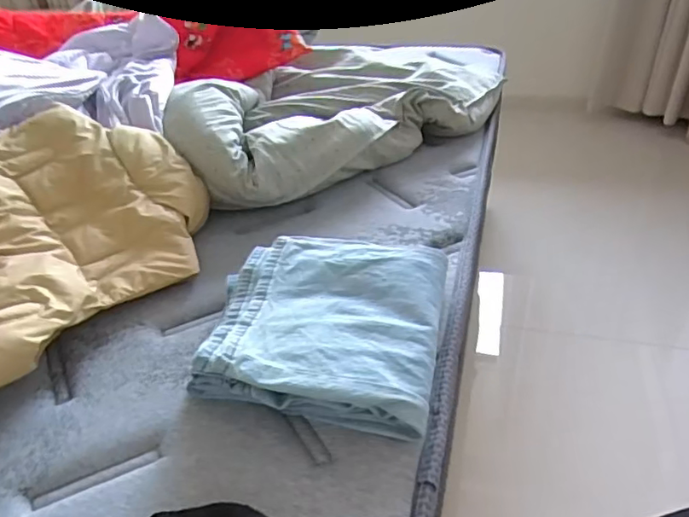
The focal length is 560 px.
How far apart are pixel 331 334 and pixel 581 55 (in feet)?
6.61

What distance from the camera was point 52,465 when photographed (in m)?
0.53

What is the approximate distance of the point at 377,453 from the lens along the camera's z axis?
522 mm

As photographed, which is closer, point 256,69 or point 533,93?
point 256,69

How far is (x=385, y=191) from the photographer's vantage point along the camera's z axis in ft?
3.02

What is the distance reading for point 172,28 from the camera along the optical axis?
113.2cm

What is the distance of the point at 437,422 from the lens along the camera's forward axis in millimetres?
549

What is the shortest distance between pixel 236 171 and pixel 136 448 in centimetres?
41.2

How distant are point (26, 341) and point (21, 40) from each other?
0.88 m

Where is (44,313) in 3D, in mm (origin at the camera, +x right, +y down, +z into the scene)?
(-331, 61, 606)

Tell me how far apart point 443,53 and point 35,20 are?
0.99 metres

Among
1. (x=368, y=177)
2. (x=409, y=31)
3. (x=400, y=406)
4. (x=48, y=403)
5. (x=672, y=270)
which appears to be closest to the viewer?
(x=400, y=406)

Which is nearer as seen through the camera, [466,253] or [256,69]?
[466,253]

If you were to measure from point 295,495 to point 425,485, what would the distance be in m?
0.12

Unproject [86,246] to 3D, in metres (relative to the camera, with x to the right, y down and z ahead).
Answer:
(-0.346, -0.015, 0.738)

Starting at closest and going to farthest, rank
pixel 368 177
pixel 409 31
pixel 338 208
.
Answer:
1. pixel 338 208
2. pixel 368 177
3. pixel 409 31

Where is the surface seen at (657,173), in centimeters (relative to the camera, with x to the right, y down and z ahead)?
(120.1, -32.6, 216.6)

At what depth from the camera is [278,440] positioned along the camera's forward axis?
537 millimetres

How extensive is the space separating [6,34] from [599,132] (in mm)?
2081

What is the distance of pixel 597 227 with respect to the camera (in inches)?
92.03

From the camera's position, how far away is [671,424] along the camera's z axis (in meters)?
2.05

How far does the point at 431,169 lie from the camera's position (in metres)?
0.98

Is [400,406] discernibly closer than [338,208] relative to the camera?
Yes
